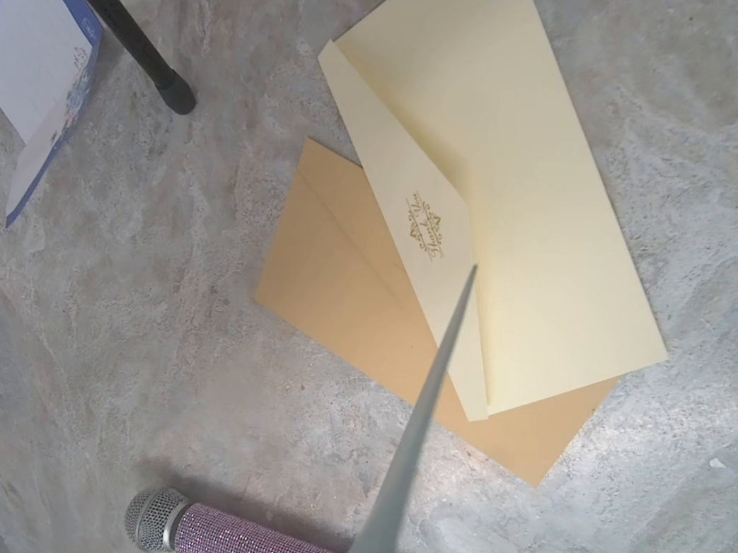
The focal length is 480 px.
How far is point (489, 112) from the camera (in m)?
0.252
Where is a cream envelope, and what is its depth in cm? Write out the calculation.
Position in the image: (443, 74)
Endpoints: (383, 214), (585, 136)
Span in pixels = √((585 - 383)² + (214 - 136)²) = 217 px
Real span ≈ 11.3 cm
Distance = focal length · real span / span in pixels = 480 · 11.3 / 217 = 25.0 cm
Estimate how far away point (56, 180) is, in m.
0.393
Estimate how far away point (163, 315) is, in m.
0.386
